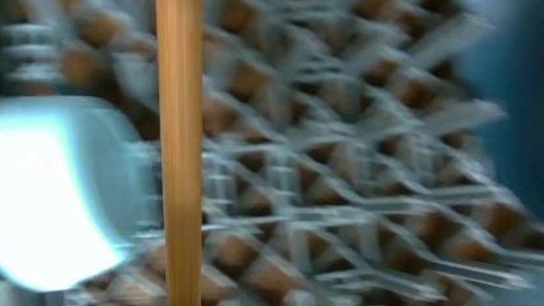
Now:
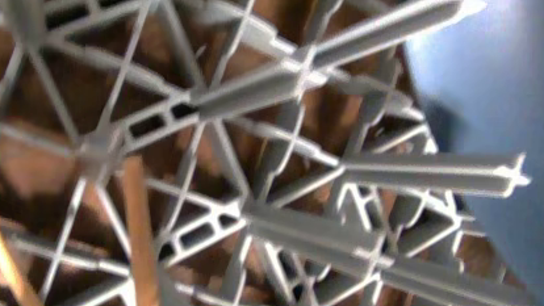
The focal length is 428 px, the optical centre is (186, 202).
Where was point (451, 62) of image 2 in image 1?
[478, 60]
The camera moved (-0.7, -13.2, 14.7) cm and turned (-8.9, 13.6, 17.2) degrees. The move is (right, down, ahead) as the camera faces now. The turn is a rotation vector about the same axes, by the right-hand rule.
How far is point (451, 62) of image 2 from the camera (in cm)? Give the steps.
Match in image 1: (478, 60)
Lens distortion: small
With the camera's turn undone = (478, 60) rotated by (8.9, -13.6, -17.2) degrees = (305, -61)
Shift in x = 305 − 451 = -146 px
Pixels from centre = 305 − 186 = 119 px
Depth = (focal length × move right − pixels from centre × move ahead) / shift = (428 × (-0.7) − 119 × 14.7) / (-146) = (-299.6 − 1749.3) / (-146) = -2048.9 / (-146) = 14.0 cm
